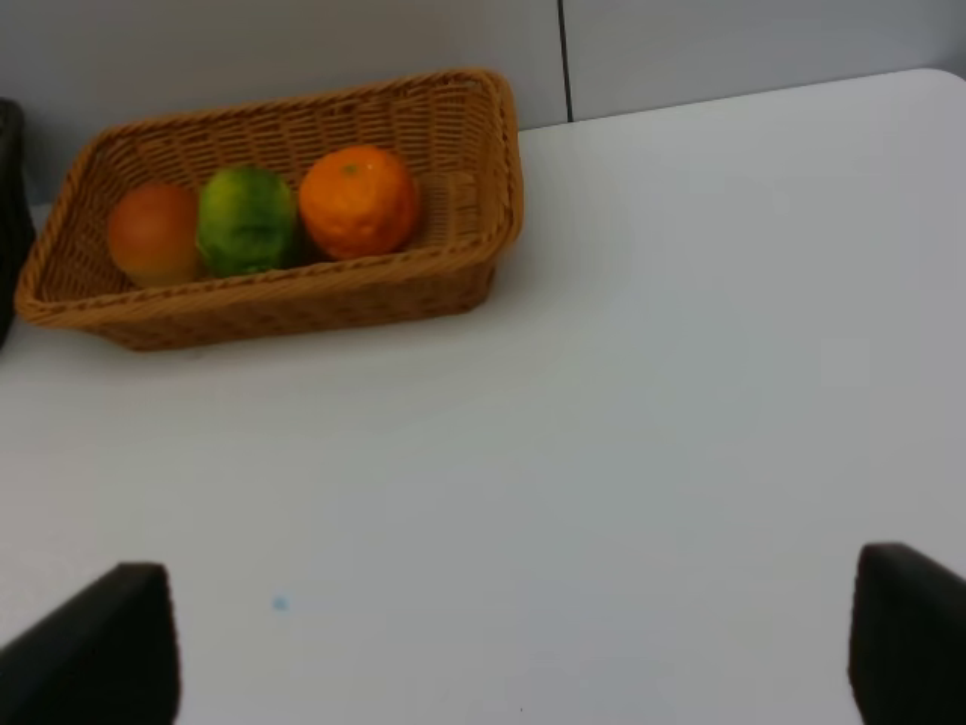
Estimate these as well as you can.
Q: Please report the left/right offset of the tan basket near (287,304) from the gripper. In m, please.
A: left 0.112
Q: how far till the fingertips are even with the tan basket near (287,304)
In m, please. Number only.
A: 0.390
